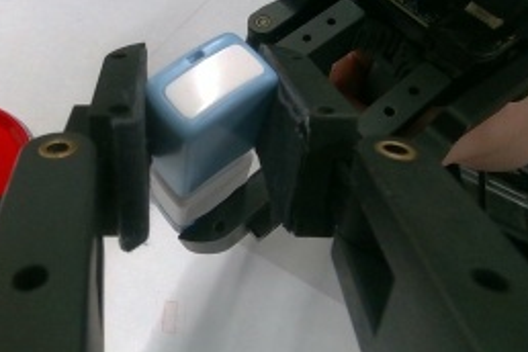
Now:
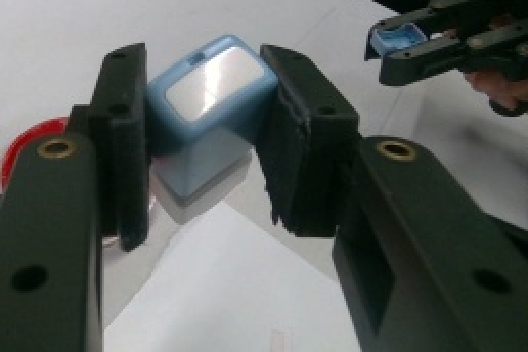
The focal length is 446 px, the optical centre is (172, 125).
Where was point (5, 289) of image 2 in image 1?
on the gripper
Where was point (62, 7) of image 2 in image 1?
out of view
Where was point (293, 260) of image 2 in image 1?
hidden
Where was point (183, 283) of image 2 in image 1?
hidden
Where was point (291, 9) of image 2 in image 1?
out of view
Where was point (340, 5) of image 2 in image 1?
out of view
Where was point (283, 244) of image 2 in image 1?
hidden
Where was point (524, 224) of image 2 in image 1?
hidden
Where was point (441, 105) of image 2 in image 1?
hidden
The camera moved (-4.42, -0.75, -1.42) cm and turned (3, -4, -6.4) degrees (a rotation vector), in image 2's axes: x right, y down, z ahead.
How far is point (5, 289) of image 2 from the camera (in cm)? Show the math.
Same point in image 1: it moves with the camera, so can't triangulate
Estimated depth: about 5.0 cm
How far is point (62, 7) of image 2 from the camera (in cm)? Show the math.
Same point in image 1: out of view, so can't triangulate
Estimated depth: about 34.3 cm
